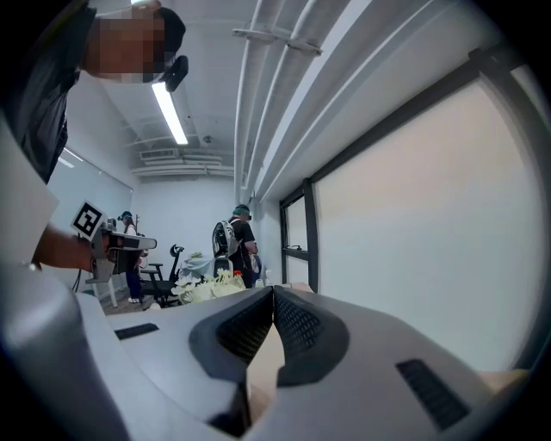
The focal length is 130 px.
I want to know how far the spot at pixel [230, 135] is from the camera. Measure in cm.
approximately 225.2 cm
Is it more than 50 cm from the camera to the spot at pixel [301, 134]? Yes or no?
yes
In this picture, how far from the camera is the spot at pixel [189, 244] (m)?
approximately 2.618 m
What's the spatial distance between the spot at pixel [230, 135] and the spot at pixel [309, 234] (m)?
approximately 2.442 m
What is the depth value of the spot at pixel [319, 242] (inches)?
approximately 50.9 in
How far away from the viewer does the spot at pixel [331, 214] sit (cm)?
approximately 111.7 cm
